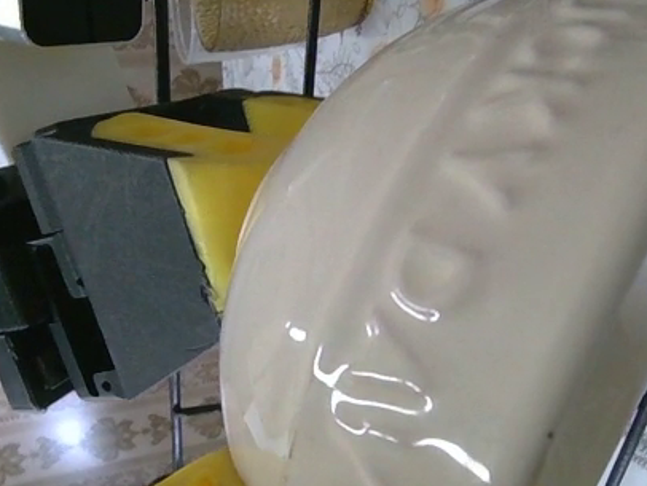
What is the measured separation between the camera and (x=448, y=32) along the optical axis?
0.239 feet

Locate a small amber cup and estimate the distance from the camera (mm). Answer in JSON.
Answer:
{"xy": [255, 5], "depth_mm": 288}

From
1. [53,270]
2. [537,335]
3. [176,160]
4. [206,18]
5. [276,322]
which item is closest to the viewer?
[537,335]

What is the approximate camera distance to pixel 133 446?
80.2 cm

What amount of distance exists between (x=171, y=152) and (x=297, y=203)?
52mm

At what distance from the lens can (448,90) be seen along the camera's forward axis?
0.212ft

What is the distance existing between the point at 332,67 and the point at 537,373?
34.9 centimetres

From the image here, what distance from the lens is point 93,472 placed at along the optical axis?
788mm

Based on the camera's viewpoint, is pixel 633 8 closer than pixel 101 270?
Yes

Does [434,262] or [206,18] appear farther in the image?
[206,18]

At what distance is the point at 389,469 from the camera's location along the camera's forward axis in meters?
0.05

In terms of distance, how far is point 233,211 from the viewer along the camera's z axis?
0.377 feet

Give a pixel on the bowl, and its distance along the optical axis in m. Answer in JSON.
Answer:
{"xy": [486, 265], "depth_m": 0.052}

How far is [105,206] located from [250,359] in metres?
0.07

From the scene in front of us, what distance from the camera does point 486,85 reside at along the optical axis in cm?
6.2

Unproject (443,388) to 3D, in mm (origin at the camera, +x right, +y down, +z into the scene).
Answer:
(10, 12, 51)

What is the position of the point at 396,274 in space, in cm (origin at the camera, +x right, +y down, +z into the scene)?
(0.7, 0.3, 5.8)

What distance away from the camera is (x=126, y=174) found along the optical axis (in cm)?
12.0
